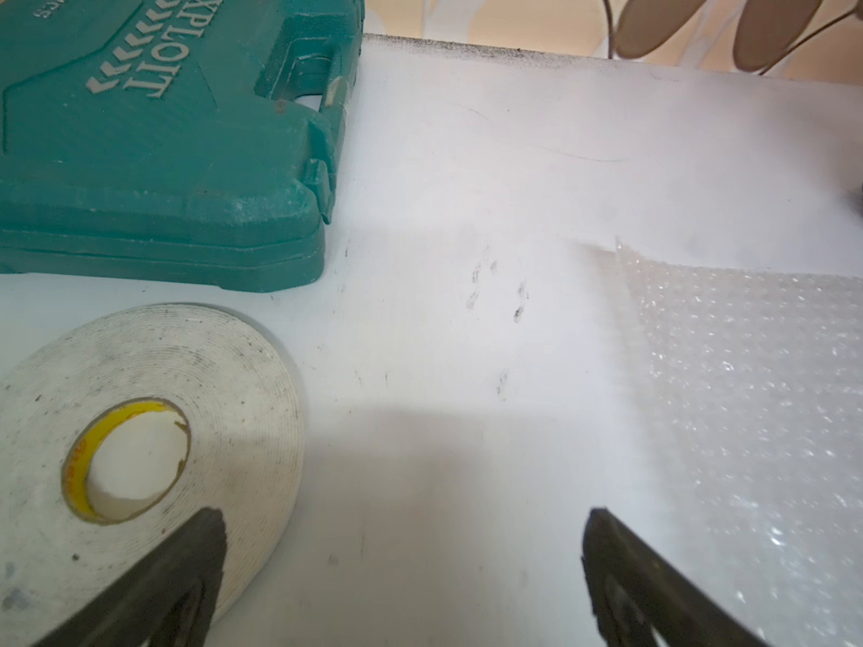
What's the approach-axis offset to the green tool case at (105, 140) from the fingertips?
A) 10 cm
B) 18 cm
A)
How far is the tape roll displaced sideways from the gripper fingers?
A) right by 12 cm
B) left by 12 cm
B)
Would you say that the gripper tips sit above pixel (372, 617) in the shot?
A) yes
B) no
A)
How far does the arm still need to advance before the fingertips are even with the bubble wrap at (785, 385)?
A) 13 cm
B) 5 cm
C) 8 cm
C)
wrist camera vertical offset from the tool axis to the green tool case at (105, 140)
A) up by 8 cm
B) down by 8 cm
A)
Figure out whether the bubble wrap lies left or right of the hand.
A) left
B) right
B)
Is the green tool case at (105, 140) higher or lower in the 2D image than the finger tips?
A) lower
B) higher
B)
